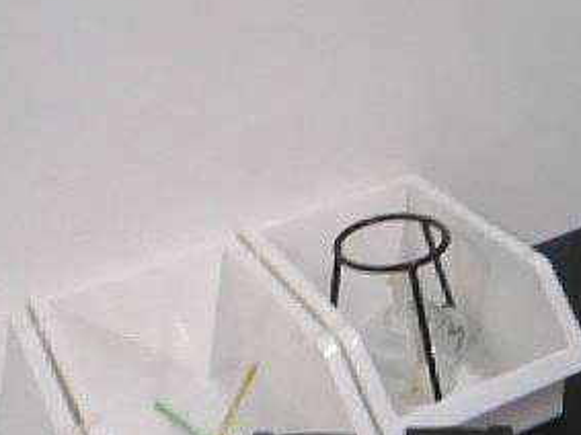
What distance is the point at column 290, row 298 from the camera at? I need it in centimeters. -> roughly 68.0cm
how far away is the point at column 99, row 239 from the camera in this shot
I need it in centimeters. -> roughly 74.1cm
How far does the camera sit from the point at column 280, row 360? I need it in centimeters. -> roughly 68.2cm
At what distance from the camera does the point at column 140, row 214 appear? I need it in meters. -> roughly 0.746m
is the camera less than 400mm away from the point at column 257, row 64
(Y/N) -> N
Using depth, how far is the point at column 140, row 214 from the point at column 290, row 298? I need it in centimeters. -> roughly 13.9cm
